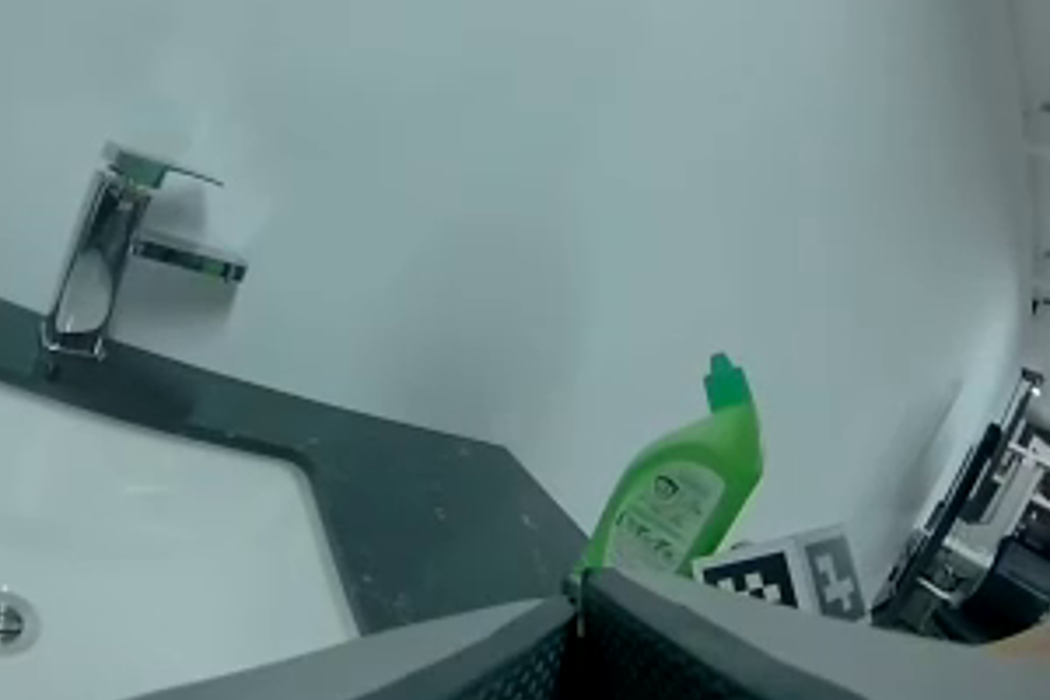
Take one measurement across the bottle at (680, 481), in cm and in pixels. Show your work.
Real span ≈ 8.0 cm
Edges: (642, 452), (733, 523)
Span in the image = √((733 − 642)² + (523 − 452)²) = 115 px
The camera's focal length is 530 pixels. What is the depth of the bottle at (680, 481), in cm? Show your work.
Depth = focal length × real span ÷ span in the image = 530 × 8.0 ÷ 115 = 36.9 cm
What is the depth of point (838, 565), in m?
0.269
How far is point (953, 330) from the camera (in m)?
1.880
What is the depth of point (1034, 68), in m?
1.654
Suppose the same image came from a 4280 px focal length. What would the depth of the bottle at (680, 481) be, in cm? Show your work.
Depth = focal length × real span ÷ span in the image = 4280 × 8.0 ÷ 115 = 297.7 cm
